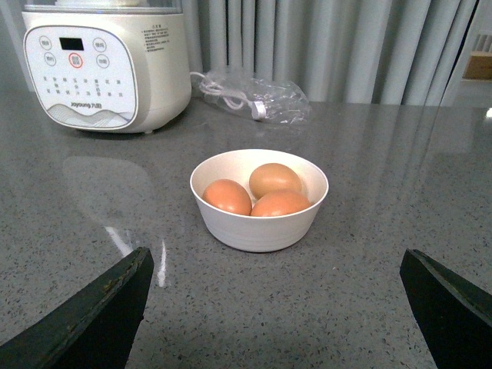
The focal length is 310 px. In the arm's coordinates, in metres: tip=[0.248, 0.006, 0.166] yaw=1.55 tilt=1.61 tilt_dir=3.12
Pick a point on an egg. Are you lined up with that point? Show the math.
Egg: at (226, 195)
Where the gripper would land if lowered vertically: below the picture
Offset right in the picture ≈ -0.027 m
Offset up in the picture ≈ 0.145 m
Picture right, in the arm's axes = (cos(yaw), sin(yaw)) = (cos(1.55), sin(1.55)) = (0.021, 1.000)
Picture up, in the arm's axes = (-sin(yaw), cos(yaw)) = (-1.000, 0.021)
Move = offset right × picture right + offset up × picture up = -0.027 × (0.021, 1.000) + 0.145 × (-1.000, 0.021) = (-0.146, -0.024) m
New position = tip + move = (0.248, 0.006) + (-0.146, -0.024) = (0.102, -0.018) m
Length of the move = √((-0.146)² + (-0.024)²) = 0.148 m
Lined up (within 0.02 m)? 0.148 ≥ 0.02, so no
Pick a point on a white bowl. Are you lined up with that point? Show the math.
White bowl: at (247, 234)
Where the gripper would land if lowered vertically: below the picture
Offset right in the picture ≈ -0.010 m
Offset up in the picture ≈ 0.113 m
Picture right, in the arm's axes = (cos(yaw), sin(yaw)) = (cos(1.55), sin(1.55)) = (0.021, 1.000)
Picture up, in the arm's axes = (-sin(yaw), cos(yaw)) = (-1.000, 0.021)
Move = offset right × picture right + offset up × picture up = -0.010 × (0.021, 1.000) + 0.113 × (-1.000, 0.021) = (-0.113, -0.008) m
New position = tip + move = (0.248, 0.006) + (-0.113, -0.008) = (0.135, -0.002) m
Length of the move = √((-0.113)² + (-0.008)²) = 0.113 m
Lined up (within 0.02 m)? 0.113 ≥ 0.02, so no
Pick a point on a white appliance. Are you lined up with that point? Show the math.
White appliance: at (108, 61)
Where the gripper would land if lowered vertically: below the picture
Offset right in the picture ≈ -0.187 m
Offset up in the picture ≈ 0.341 m
Picture right, in the arm's axes = (cos(yaw), sin(yaw)) = (cos(1.55), sin(1.55)) = (0.021, 1.000)
Picture up, in the arm's axes = (-sin(yaw), cos(yaw)) = (-1.000, 0.021)
Move = offset right × picture right + offset up × picture up = -0.187 × (0.021, 1.000) + 0.341 × (-1.000, 0.021) = (-0.345, -0.180) m
New position = tip + move = (0.248, 0.006) + (-0.345, -0.180) = (-0.097, -0.174) m
Length of the move = √((-0.345)² + (-0.180)²) = 0.389 m
Lined up (within 0.02 m)? 0.389 ≥ 0.02, so no
